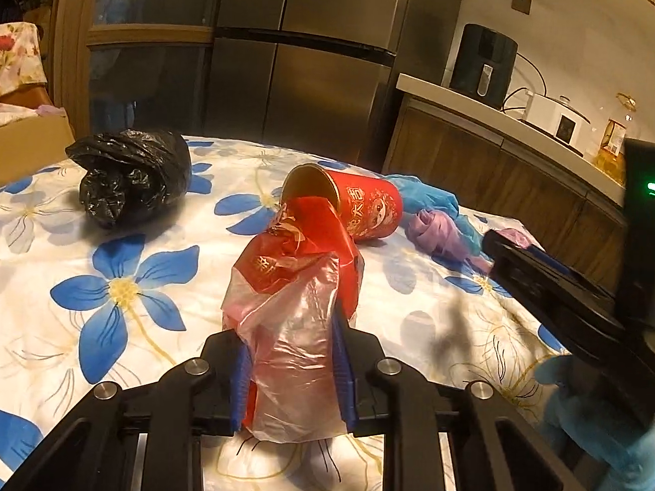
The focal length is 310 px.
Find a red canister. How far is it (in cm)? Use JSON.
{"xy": [368, 206], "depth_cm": 22.1}
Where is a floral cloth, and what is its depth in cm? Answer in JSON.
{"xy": [103, 318], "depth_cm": 14.2}
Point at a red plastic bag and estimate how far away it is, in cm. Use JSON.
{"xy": [289, 276], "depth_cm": 11.7}
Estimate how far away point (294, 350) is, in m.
0.096
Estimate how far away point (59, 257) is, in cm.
16.6
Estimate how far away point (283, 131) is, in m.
0.961
